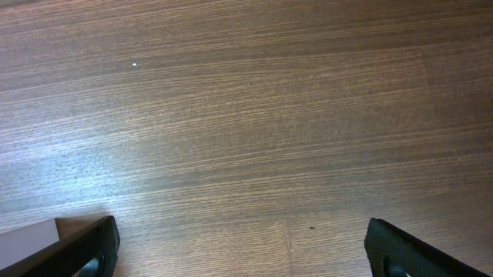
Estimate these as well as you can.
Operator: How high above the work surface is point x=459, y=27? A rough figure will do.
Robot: around 0 in
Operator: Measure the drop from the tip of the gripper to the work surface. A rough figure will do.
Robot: around 6 in
